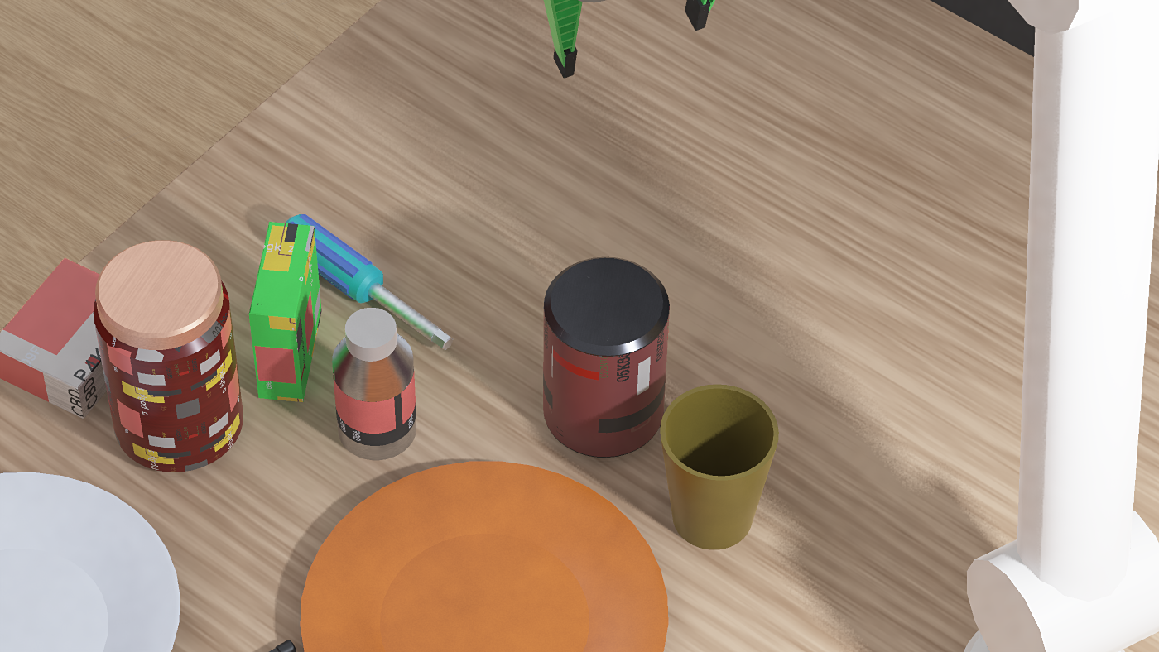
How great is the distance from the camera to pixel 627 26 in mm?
2091

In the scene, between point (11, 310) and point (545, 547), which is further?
point (11, 310)

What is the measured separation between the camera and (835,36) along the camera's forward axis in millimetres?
2087

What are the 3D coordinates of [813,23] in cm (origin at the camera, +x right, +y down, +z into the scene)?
(15.9, -20.6, 209.5)

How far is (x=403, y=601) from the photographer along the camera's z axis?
179.9cm

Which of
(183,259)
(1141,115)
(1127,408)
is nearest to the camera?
(1141,115)

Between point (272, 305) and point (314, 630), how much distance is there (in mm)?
198

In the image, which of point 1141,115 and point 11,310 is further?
point 11,310

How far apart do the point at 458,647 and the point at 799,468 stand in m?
0.24

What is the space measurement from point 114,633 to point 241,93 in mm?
1265

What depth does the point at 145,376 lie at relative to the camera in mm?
1777

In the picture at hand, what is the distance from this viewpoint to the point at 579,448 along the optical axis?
1.86m

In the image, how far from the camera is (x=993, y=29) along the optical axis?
208.7 centimetres

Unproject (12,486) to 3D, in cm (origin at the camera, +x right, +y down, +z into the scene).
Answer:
(-33.7, 9.6, 182.8)

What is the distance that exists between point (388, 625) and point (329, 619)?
35 millimetres

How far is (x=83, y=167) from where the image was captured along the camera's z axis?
2919 mm

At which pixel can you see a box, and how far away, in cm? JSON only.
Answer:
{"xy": [57, 342], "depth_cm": 187.9}

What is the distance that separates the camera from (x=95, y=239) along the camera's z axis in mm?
2864

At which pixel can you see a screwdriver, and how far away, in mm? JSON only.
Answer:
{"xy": [364, 280], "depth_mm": 1922}
